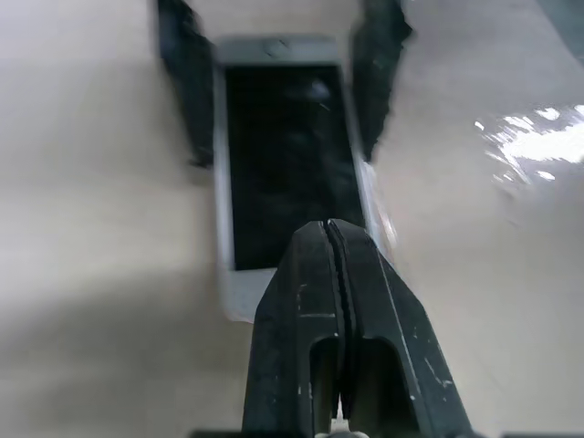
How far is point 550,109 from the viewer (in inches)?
6.52

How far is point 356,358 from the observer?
0.199ft

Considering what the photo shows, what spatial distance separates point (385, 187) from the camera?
0.15 meters

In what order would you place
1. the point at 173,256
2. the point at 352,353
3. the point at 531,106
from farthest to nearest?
the point at 531,106
the point at 173,256
the point at 352,353

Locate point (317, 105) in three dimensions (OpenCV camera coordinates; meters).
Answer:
(0.010, -0.045, 0.141)

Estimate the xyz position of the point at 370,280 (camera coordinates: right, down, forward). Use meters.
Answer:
(0.015, 0.011, 0.067)

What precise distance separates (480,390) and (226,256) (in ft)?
0.29

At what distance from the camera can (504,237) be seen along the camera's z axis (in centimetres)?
13.5

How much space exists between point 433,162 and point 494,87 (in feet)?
0.19

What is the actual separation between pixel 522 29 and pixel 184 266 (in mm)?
213

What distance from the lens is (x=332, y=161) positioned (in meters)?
0.13

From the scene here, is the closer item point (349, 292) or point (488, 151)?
point (349, 292)

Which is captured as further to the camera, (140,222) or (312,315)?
(140,222)

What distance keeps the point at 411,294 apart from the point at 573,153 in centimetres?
13.9

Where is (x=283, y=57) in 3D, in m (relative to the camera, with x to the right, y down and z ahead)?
(-0.003, -0.067, 0.148)

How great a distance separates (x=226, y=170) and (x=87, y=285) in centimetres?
6.5

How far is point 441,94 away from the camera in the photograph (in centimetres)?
17.0

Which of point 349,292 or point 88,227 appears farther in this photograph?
point 88,227

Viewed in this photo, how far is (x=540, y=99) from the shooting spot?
0.17 m

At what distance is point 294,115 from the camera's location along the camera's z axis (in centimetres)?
13.8

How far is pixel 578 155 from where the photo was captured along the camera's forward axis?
0.15 m

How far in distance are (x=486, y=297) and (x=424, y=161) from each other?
0.06 meters

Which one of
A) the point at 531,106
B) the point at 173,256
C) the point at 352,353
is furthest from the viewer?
the point at 531,106
